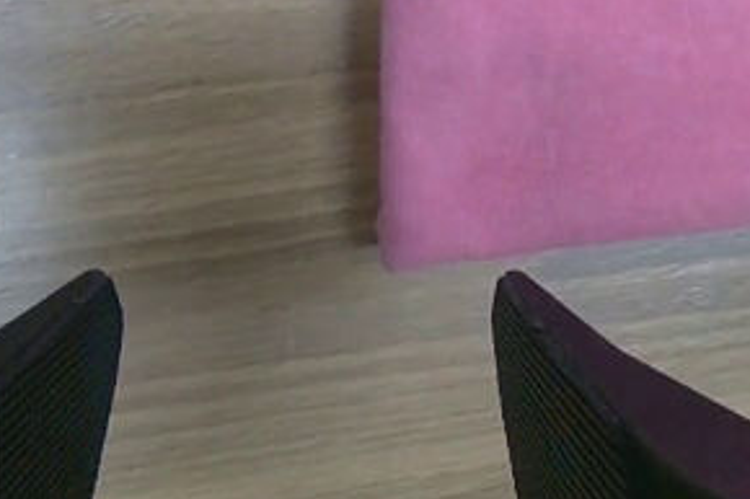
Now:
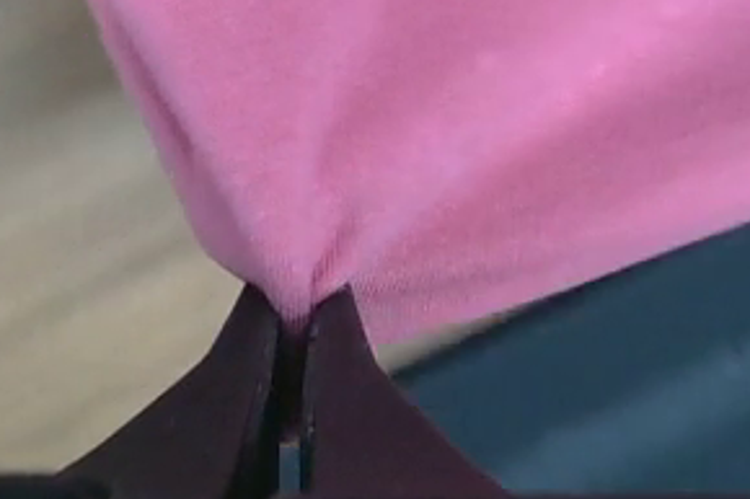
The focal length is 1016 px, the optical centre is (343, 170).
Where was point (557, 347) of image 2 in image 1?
out of view
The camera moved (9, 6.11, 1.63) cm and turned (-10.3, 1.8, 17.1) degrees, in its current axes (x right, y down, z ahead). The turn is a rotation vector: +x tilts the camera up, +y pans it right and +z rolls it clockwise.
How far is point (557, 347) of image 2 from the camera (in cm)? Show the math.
In image 1: out of view, so can't triangulate
Depth ≈ 27.6 cm
